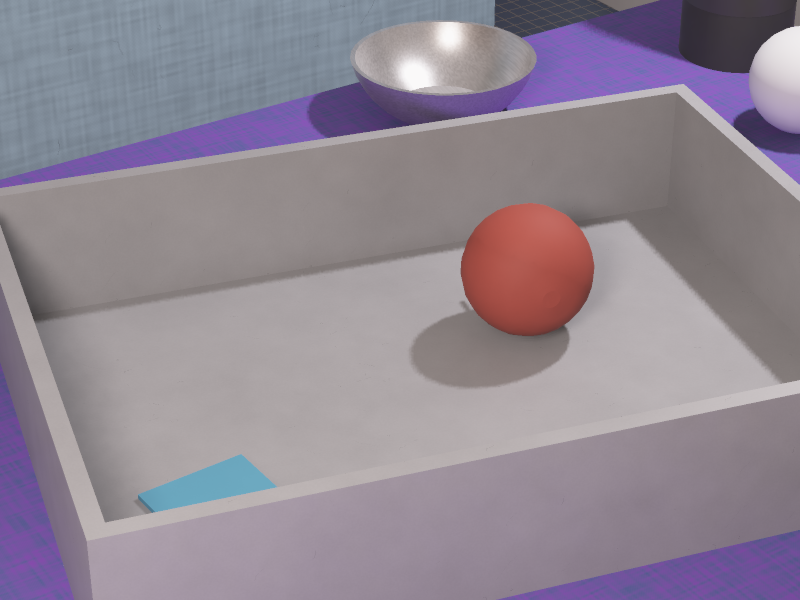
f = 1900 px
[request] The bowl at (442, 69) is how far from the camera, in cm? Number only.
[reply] 124.7
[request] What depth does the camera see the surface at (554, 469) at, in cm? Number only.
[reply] 78.1
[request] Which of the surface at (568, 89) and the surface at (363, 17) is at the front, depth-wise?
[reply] surface at (568, 89)
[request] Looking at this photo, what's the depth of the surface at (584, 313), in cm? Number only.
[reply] 100.0
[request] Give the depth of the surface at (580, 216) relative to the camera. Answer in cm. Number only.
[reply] 108.6
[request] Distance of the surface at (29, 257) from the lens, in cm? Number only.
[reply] 98.2
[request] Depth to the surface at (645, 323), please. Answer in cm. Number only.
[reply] 99.2
